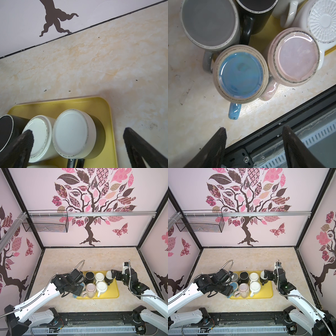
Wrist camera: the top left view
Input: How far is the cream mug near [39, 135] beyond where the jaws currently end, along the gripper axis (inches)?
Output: 2.5 in
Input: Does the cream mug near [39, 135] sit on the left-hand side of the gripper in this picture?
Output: Yes
